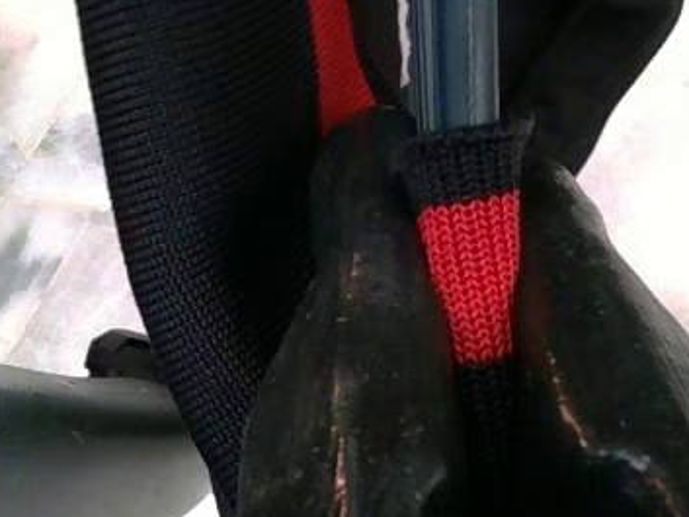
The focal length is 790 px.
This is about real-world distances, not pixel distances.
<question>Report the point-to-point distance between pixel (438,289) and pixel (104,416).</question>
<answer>approximately 275 mm</answer>
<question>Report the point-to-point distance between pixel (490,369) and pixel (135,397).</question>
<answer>approximately 296 mm</answer>
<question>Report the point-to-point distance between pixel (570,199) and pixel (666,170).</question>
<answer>approximately 705 mm</answer>
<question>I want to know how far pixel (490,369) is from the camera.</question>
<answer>approximately 64 mm</answer>
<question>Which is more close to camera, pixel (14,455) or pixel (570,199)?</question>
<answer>pixel (570,199)</answer>
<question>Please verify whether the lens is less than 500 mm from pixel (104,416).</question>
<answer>yep</answer>
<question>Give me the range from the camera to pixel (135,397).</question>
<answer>approximately 339 mm</answer>
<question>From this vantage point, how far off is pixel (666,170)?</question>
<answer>approximately 713 mm</answer>
